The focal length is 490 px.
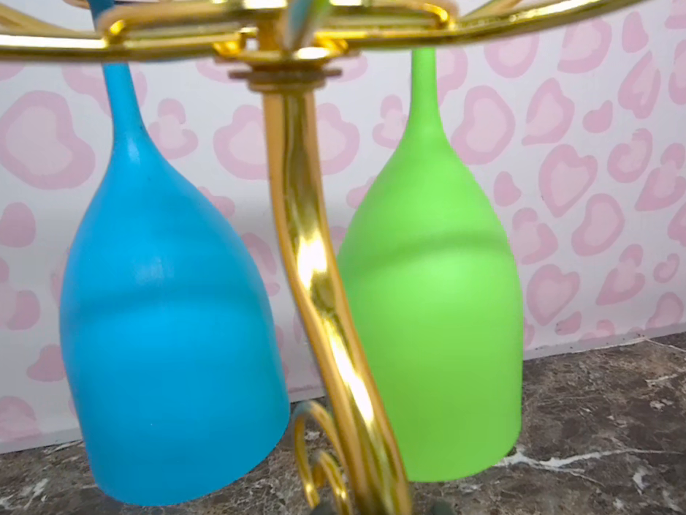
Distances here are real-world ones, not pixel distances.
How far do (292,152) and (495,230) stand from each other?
112 millimetres

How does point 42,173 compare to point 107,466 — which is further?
point 42,173

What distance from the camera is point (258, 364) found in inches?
7.11

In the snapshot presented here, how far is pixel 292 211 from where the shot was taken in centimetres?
7.3

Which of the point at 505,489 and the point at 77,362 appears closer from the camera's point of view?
the point at 77,362

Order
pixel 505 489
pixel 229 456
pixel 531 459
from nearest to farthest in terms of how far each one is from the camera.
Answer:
pixel 229 456 < pixel 505 489 < pixel 531 459

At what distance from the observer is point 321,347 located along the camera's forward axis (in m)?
0.07

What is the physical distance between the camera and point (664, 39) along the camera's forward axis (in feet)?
1.61

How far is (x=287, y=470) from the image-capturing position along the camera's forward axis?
1.387ft

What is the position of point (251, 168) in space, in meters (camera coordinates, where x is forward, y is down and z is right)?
(0.452, -0.075, -0.082)

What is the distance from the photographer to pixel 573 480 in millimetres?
400

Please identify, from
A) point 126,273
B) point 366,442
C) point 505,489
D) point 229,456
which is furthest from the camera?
point 505,489

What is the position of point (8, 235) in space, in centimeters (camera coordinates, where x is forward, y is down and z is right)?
(42.7, -1.8, -27.5)

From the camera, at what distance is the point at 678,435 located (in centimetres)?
44.0

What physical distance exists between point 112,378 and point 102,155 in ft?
1.04

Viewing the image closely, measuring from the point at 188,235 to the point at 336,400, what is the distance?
4.11 inches

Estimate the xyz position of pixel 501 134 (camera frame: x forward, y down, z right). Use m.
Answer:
(0.492, -0.118, 0.164)

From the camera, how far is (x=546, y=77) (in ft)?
1.58

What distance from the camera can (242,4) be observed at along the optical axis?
67 mm

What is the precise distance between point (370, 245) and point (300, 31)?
11.1cm

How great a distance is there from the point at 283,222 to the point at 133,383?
0.11 metres

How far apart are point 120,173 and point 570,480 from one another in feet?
1.33
